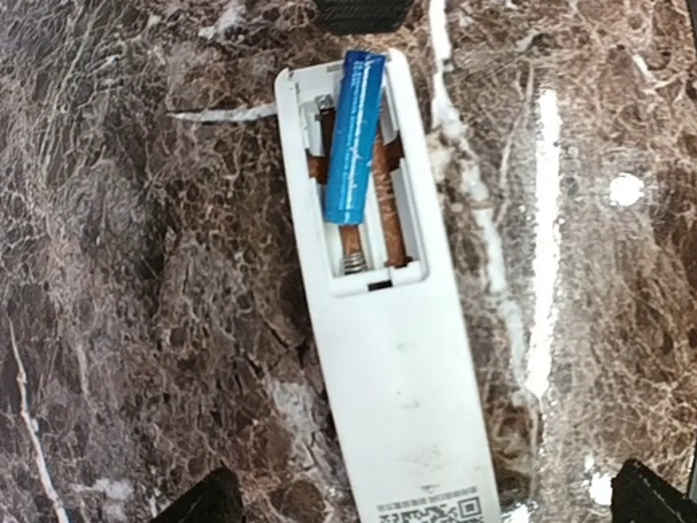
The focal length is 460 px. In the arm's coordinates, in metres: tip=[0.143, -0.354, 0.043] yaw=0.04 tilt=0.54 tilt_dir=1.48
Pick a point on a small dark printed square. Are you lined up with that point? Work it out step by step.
Small dark printed square: at (469, 506)
Going straight down, the gripper lands at: (425, 481)
Offset right in the picture ≈ 0.011 m
Offset up in the picture ≈ -0.007 m
Picture right, in the arm's axes = (cos(yaw), sin(yaw)) = (cos(0.04), sin(0.04)) = (0.999, 0.040)
Picture up, in the arm's axes = (-sin(yaw), cos(yaw)) = (-0.040, 0.999)
Move = offset right × picture right + offset up × picture up = 0.011 × (0.999, 0.040) + (-0.007) × (-0.040, 0.999) = (0.011, -0.007) m
Goal = tip + move = (0.143, -0.354) + (0.011, -0.007) = (0.154, -0.361) m
Length of the move = √(0.011² + (-0.007)²) = 0.013 m
Lined up (within 0.02 m)? 0.013 < 0.02, so yes
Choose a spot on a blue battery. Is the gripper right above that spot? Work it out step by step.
Blue battery: at (358, 106)
Going straight down, the gripper lands at: (425, 481)
Offset right in the picture ≈ -0.014 m
Offset up in the picture ≈ 0.089 m
Picture right, in the arm's axes = (cos(yaw), sin(yaw)) = (cos(0.04), sin(0.04)) = (0.999, 0.040)
Picture up, in the arm's axes = (-sin(yaw), cos(yaw)) = (-0.040, 0.999)
Move = offset right × picture right + offset up × picture up = -0.014 × (0.999, 0.040) + 0.089 × (-0.040, 0.999) = (-0.018, 0.088) m
Goal = tip + move = (0.143, -0.354) + (-0.018, 0.088) = (0.125, -0.266) m
Length of the move = √((-0.018)² + 0.088²) = 0.090 m
Lined up (within 0.02 m)? 0.090 ≥ 0.02, so no
